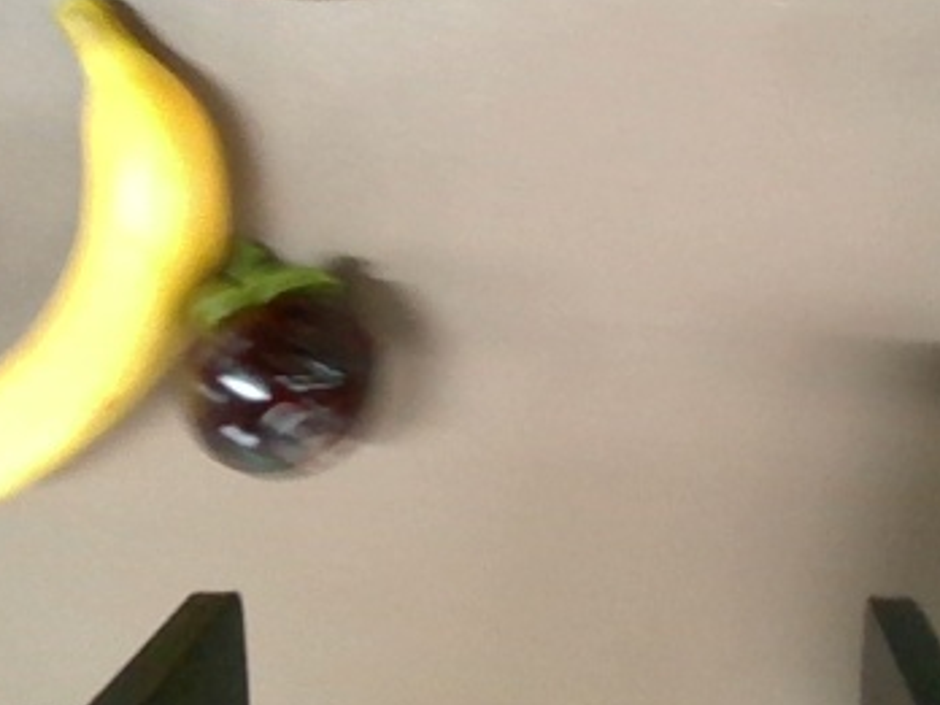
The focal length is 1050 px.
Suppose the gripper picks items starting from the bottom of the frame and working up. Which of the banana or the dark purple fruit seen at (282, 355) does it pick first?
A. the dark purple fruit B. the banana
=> A.
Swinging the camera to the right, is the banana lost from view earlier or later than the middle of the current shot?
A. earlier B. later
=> A.
